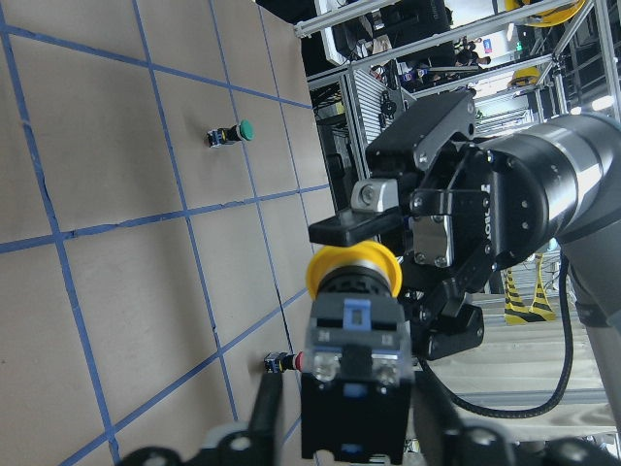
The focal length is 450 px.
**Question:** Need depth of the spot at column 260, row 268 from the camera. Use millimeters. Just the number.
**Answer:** 920

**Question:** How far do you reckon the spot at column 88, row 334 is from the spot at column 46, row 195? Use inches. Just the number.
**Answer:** 6.6

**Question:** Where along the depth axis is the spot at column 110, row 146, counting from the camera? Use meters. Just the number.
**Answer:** 0.609

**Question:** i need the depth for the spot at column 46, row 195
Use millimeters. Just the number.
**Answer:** 511

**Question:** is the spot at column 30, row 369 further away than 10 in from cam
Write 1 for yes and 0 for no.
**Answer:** 1

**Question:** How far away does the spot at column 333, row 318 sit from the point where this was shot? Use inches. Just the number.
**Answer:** 5.5

